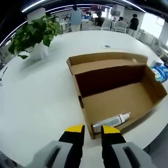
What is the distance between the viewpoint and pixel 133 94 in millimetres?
235

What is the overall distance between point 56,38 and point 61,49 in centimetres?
36.2

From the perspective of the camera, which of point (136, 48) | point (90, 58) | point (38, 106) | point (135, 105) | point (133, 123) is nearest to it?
point (133, 123)

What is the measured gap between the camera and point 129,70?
8.87 inches

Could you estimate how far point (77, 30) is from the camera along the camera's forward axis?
2162 mm

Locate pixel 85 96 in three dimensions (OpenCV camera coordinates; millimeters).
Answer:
(4, 42, 245)

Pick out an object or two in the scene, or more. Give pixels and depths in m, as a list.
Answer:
- round white table (30, 98): 0.260 m
- white cap (122, 118): 0.166 m
- open brown cardboard shoe box (117, 92): 0.245 m
- white pot (38, 51): 0.381 m

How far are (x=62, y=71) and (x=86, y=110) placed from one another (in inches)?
8.29

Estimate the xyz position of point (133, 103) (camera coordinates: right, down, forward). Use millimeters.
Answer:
(176, 68, 213)

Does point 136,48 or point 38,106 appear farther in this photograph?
point 136,48

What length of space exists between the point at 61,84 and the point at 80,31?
9.477 ft

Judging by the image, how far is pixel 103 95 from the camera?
24.3cm

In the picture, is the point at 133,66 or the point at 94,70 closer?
the point at 94,70

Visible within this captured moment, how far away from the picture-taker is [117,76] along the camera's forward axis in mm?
232

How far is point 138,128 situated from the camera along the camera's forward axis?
16.1 cm

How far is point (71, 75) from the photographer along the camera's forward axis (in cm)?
31.2

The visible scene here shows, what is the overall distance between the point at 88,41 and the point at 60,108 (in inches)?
21.10

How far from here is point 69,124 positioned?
19.7cm
